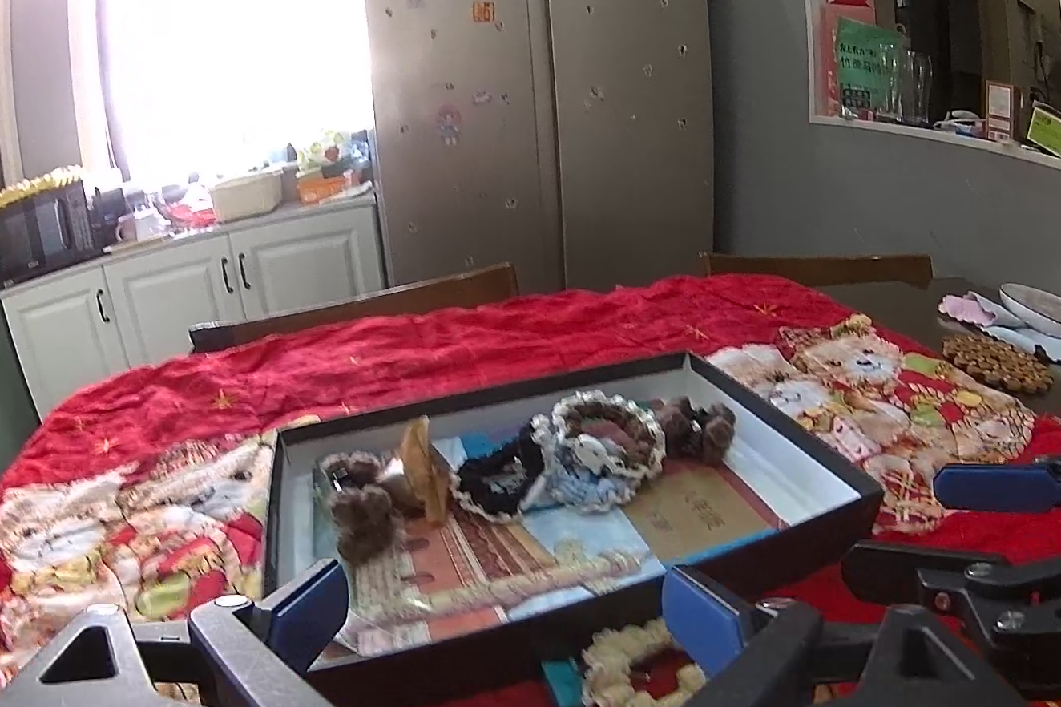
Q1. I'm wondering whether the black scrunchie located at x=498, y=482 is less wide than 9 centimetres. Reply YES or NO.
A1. YES

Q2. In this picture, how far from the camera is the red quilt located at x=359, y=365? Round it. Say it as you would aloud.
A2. Fifty-five centimetres

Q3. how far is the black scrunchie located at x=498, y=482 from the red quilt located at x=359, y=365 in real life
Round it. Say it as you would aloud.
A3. Twenty-five centimetres

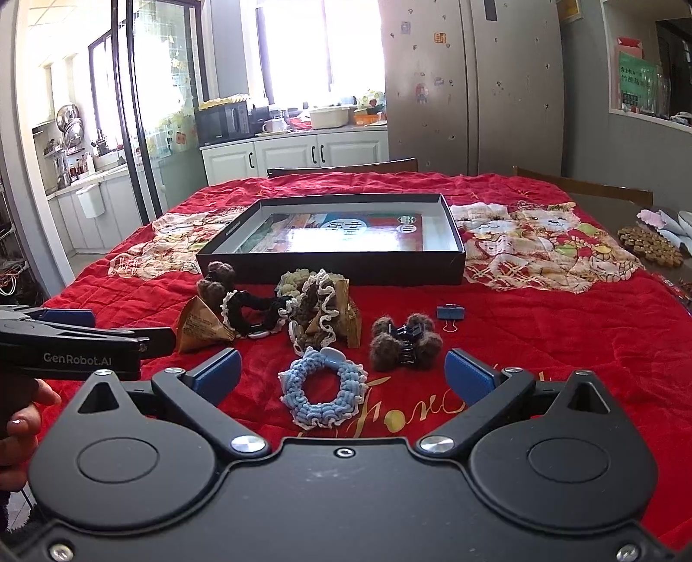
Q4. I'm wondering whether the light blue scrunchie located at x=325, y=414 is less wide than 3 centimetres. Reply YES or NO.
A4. NO

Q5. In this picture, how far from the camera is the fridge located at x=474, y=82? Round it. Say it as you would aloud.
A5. One hundred twenty-three centimetres

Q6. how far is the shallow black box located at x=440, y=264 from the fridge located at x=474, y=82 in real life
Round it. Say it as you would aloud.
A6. One hundred thirty-six centimetres

